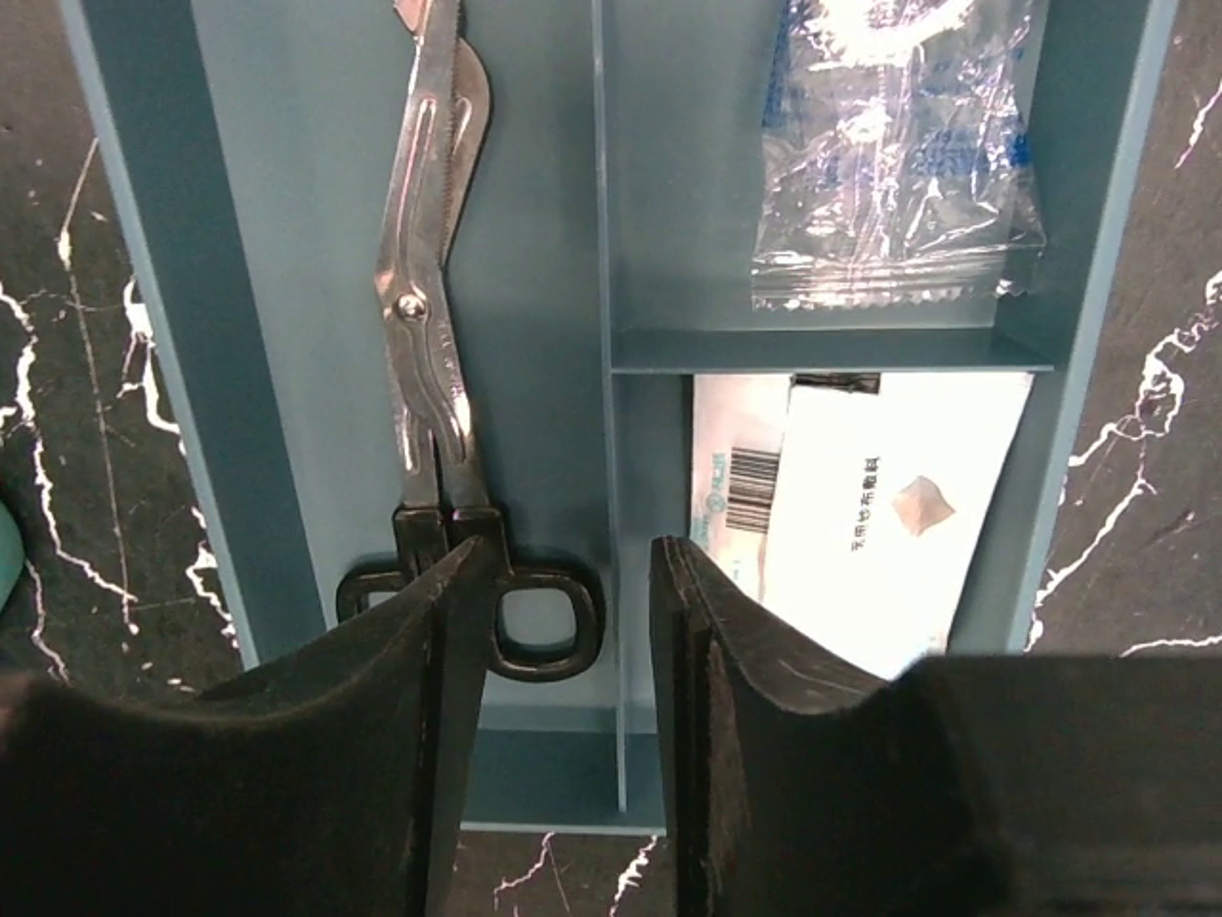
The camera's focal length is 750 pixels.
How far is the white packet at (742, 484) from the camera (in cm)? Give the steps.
Real span ≈ 1.7 cm
Edges: (691, 480), (774, 487)
Span in the image = √((774 − 691)² + (487 − 480)²) = 83 px
Depth = focal length × real span / span in the image = 750 × 1.7 / 83 = 15.4 cm
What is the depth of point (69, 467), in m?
0.170
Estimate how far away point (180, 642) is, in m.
0.189
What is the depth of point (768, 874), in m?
0.064
